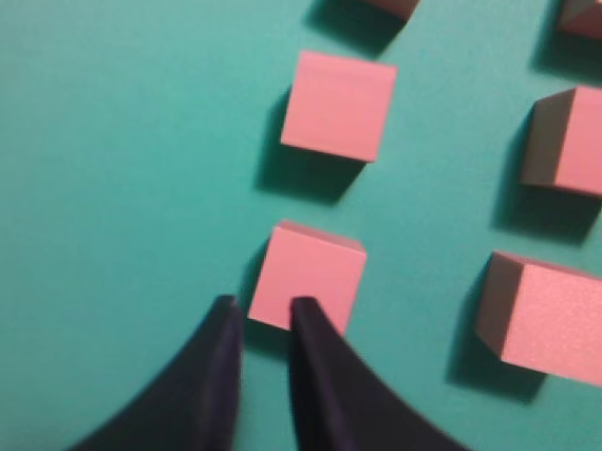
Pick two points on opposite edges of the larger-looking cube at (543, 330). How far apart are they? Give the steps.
True size ≈ 3.1 cm
Endpoints: (534, 369), (558, 267)
Apparent size = √((558 − 534)² + (369 − 267)²) = 105 px
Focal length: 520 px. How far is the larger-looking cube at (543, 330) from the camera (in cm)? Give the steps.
Depth = focal length × true size ÷ apparent size = 520 × 3.1 ÷ 105 = 15.4 cm
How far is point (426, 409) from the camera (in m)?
0.19
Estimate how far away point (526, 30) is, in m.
0.18
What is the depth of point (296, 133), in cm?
16.0
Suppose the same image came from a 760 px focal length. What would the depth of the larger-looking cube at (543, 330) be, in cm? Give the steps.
Depth = focal length × true size ÷ apparent size = 760 × 3.1 ÷ 105 = 22.4 cm
